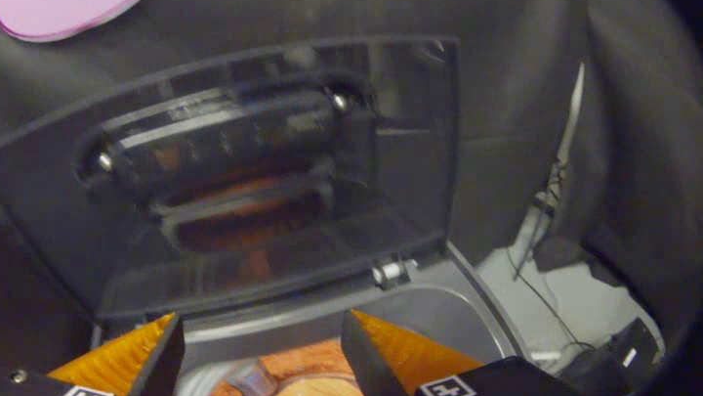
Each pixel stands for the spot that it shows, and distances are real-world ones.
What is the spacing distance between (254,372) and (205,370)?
0.041 metres

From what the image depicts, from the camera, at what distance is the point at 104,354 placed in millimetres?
79

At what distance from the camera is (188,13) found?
26.4 cm

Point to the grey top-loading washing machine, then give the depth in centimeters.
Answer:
(463, 308), 24.3 centimeters

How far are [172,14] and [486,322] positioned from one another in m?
0.459

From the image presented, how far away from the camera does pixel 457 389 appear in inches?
2.94

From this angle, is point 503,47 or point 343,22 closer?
point 343,22

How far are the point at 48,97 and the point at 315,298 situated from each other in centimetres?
42.1

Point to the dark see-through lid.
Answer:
(238,172)

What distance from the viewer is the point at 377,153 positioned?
0.220m

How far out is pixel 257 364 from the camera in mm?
212

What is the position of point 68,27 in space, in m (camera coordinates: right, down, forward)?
(-0.298, -0.230, 0.202)

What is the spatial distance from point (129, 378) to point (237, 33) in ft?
1.234

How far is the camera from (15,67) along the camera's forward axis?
0.193 metres

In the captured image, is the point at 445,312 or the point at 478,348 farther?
the point at 445,312

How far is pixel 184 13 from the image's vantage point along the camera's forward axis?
262 millimetres

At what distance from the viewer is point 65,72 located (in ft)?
0.786

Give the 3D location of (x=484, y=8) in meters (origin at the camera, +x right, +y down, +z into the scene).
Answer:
(0.249, -0.343, 0.405)

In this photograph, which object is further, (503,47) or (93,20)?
(503,47)
